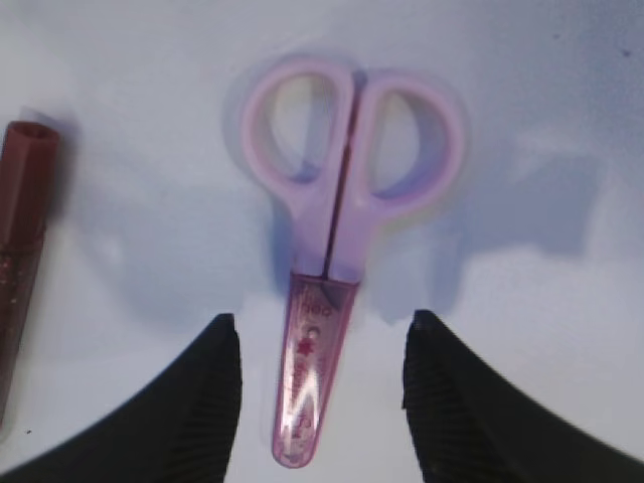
**Question:** Is my end effector aligned on the pink scissors near 336,211 inside 5cm?
A: No B: Yes
**Answer:** B

**Question:** How far must the jaws travel forward to reach the level of the pink scissors near 336,211?
A: 2.9cm B: 1.5cm
**Answer:** B

